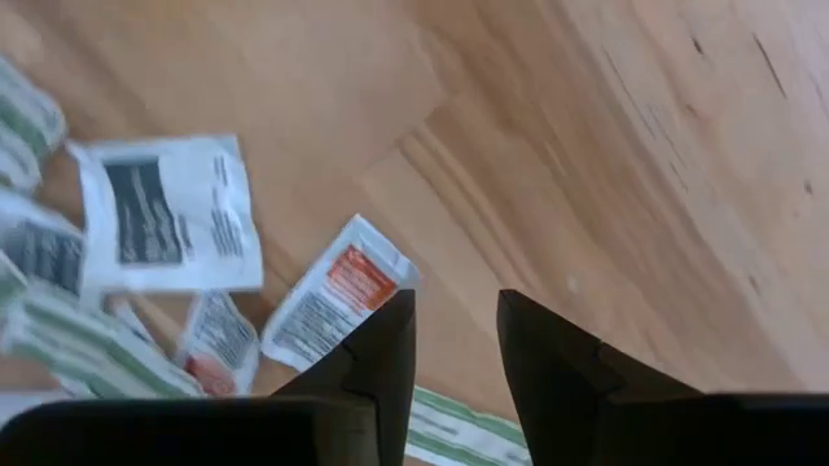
Prompt: In this wrist-cam shot, should you move up or down to point straight at the green-and-white strip packet at pixel 459,435?
Response: down

Prompt: how far do the fingers have to go forward to get to the green-and-white strip packet at pixel 459,435
In inches, please. Number only.
Response: 1.1

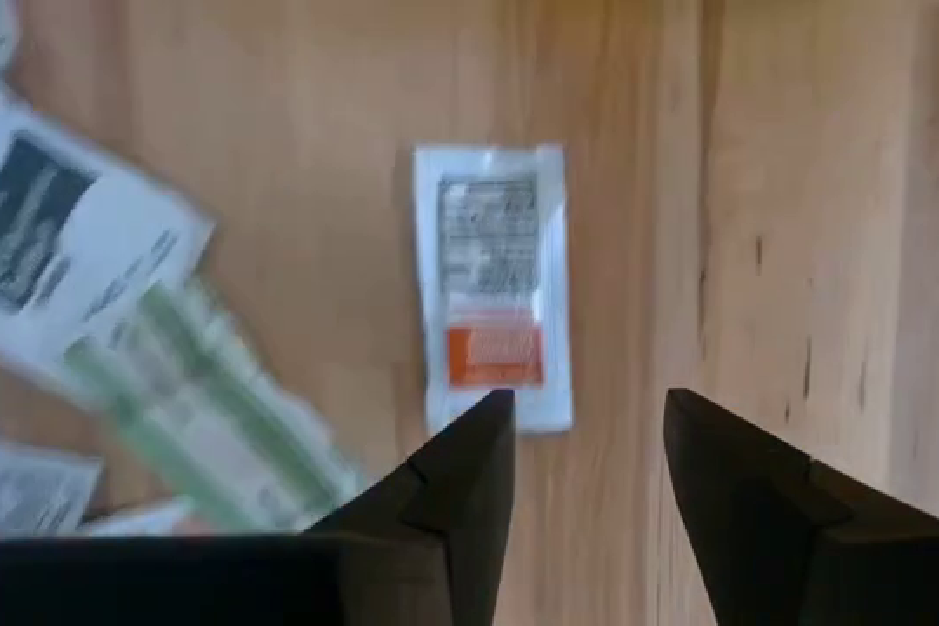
Prompt: In this wrist-cam shot, should you move up or down to point straight at the green-and-white strip packet at pixel 230,437?
Response: down

Prompt: how far do the fingers have to go forward to get to the green-and-white strip packet at pixel 230,437
In inches, please. Number only.
Response: 0.6

